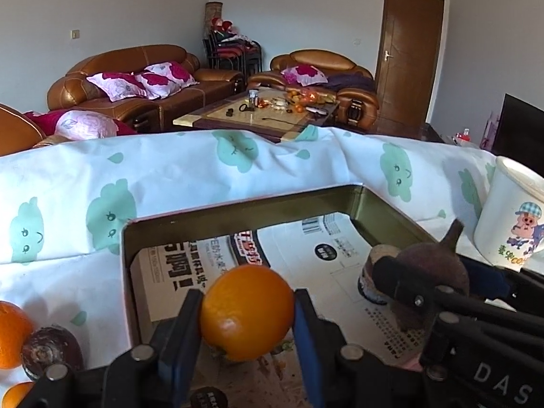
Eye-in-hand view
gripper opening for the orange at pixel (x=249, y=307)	3.4cm
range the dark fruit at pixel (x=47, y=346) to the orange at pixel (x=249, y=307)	11.9cm
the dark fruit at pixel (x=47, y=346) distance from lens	12.3cm
